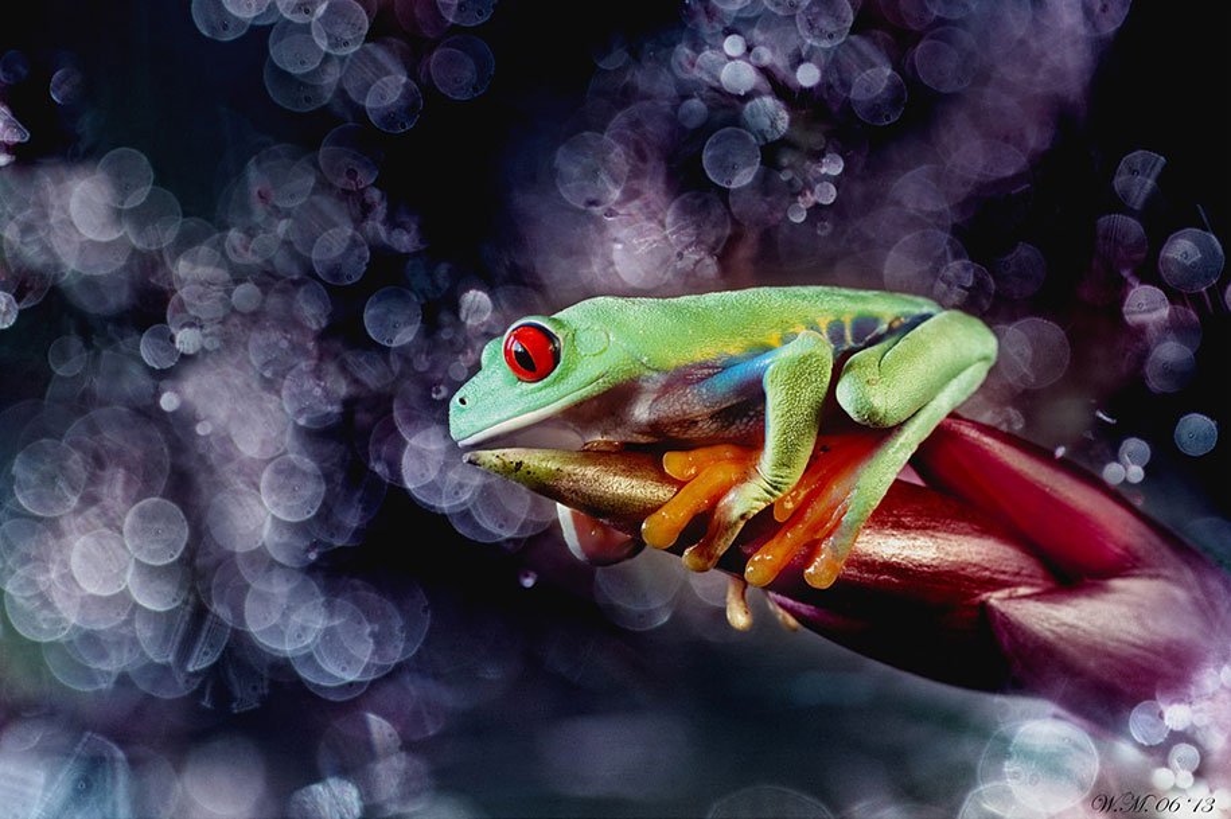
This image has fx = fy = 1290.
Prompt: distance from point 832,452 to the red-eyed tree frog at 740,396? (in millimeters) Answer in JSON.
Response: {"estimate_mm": 12}

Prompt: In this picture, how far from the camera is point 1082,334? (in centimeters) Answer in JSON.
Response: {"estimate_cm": 18.8}

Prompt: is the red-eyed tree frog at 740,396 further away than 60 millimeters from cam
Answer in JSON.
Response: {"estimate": true}

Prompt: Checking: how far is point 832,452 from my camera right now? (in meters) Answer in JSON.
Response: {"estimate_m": 0.140}

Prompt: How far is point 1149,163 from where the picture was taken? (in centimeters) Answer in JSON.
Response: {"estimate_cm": 18.1}

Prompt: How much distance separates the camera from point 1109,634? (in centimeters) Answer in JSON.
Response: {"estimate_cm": 13.2}

